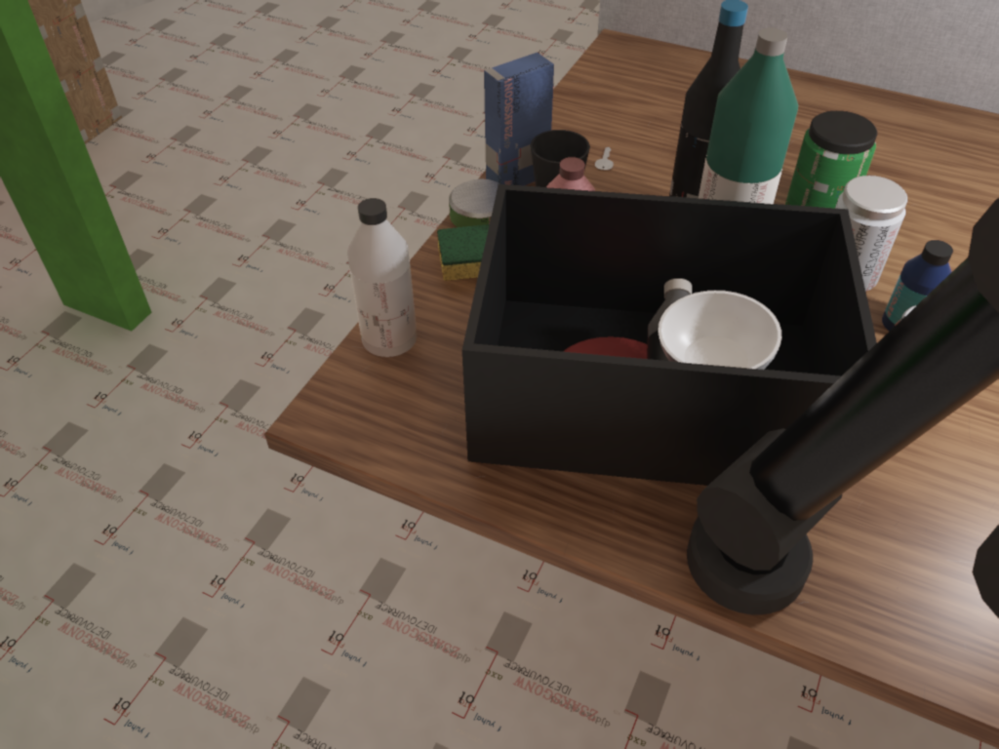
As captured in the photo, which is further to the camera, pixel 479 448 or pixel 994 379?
pixel 479 448

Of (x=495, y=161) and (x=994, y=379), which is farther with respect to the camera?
(x=495, y=161)

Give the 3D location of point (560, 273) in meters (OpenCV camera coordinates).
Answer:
(0.073, -0.121, 1.077)

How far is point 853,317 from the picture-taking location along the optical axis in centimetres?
88.4

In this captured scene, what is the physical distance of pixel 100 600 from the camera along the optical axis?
1.65m

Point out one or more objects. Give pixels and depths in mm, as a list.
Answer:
- bottle (381, 283): 977 mm
- bowl (720, 331): 943 mm

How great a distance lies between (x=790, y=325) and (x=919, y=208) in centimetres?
32.7

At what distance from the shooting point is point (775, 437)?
2.605 ft

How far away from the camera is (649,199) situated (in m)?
0.98

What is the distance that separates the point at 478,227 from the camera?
1173 millimetres

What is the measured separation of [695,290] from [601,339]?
0.424 feet

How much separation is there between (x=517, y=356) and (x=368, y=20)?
2.69 m

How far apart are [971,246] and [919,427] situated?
16.3 centimetres

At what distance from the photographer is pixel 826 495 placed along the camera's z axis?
27.54 inches

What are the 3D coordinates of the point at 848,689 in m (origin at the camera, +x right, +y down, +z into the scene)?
(0.592, 0.535, 1.530)

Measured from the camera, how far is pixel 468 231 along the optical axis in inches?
45.99

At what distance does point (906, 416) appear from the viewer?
59.0cm

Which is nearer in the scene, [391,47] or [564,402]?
[564,402]
